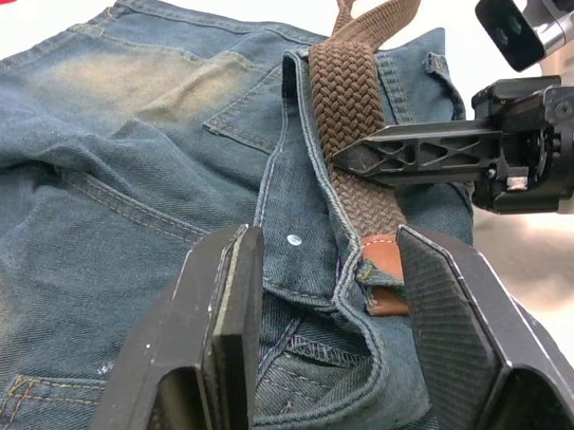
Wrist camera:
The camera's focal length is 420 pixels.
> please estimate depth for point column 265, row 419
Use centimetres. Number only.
12.5
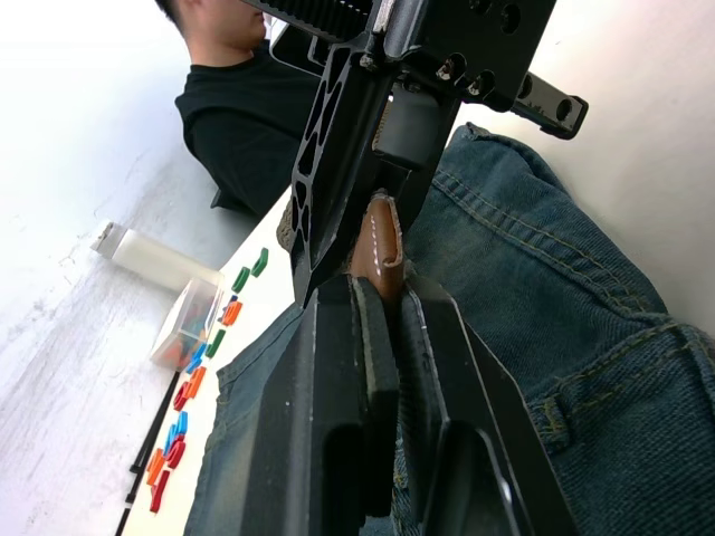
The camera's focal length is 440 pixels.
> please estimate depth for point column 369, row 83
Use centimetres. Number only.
11.4
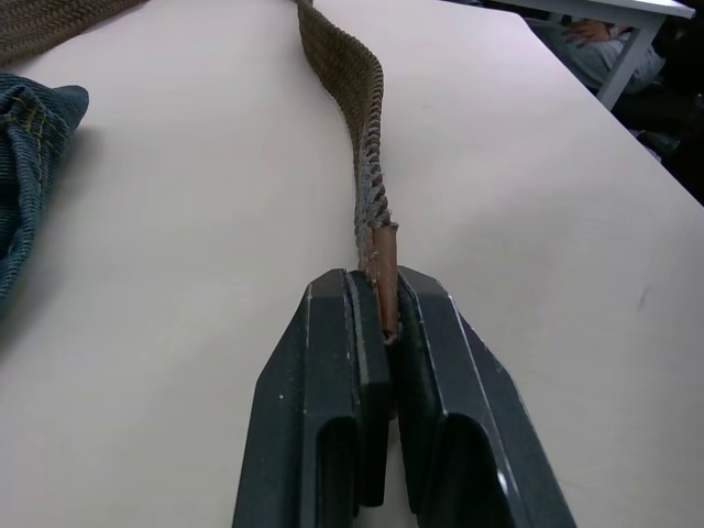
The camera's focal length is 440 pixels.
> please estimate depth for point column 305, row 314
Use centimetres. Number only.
6.9
